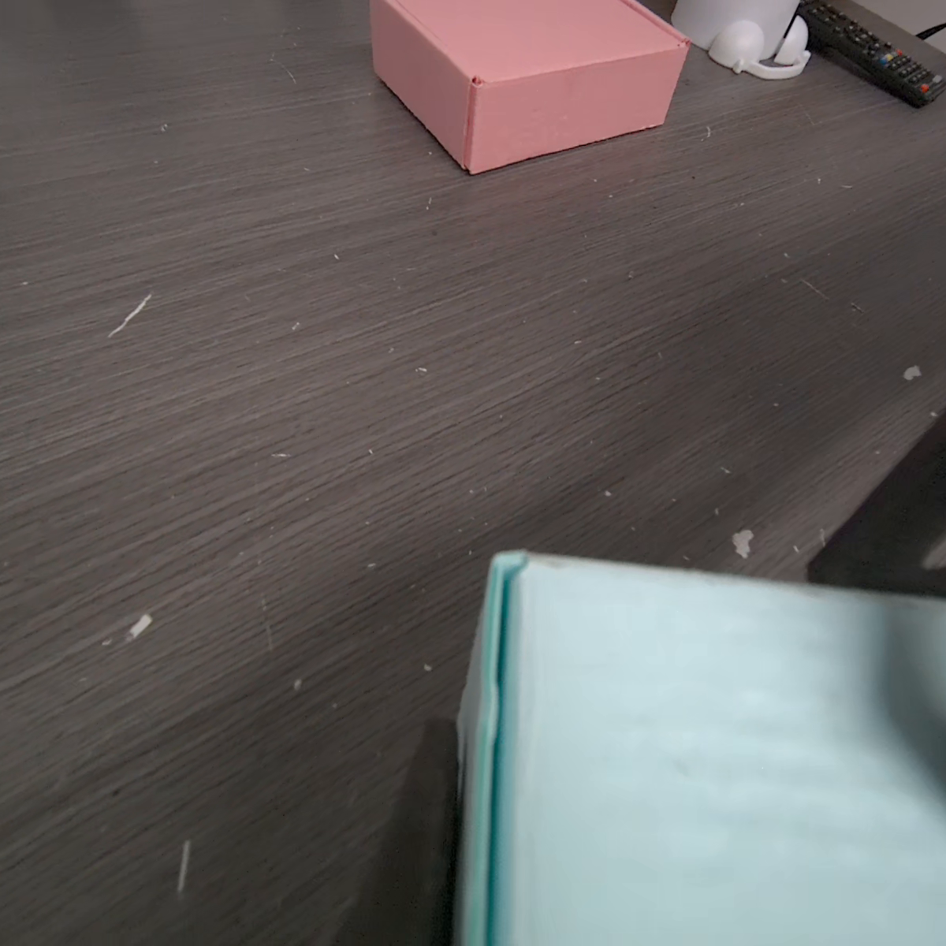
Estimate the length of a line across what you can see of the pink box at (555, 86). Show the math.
Real span ≈ 16.9 cm
Endpoints: (389, 86), (675, 86)
Span in the image = 675 - 389 = 286 px
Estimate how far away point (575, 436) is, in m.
0.20
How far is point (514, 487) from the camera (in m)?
0.19
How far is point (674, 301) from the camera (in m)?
0.25
